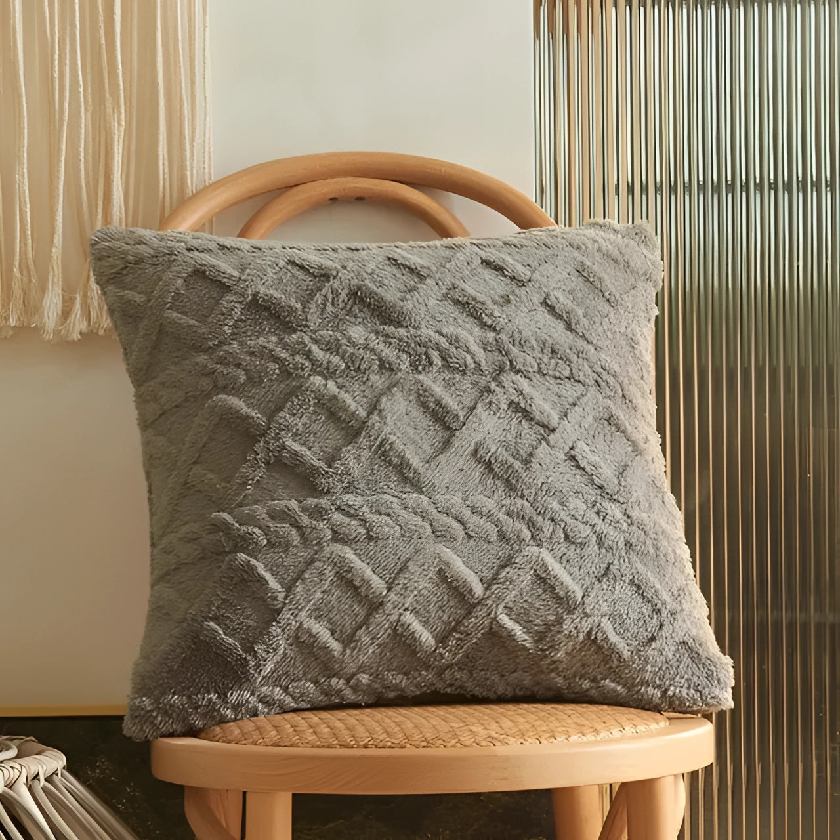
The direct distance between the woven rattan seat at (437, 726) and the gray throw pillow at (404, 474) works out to 18.5 cm.
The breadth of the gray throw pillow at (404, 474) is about 42.0 cm.
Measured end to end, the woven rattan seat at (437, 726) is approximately 31.6 cm.
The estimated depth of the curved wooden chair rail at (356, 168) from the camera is 122.3 cm.
